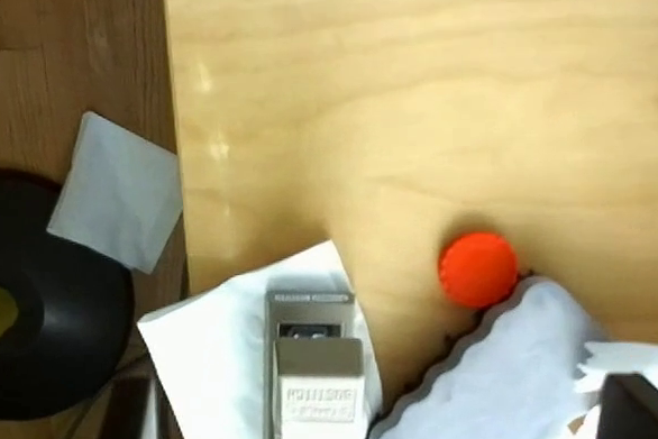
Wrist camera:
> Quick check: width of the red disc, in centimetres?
3.2 centimetres
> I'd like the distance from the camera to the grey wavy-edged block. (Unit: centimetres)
33.5 centimetres
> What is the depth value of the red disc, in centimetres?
33.7 centimetres
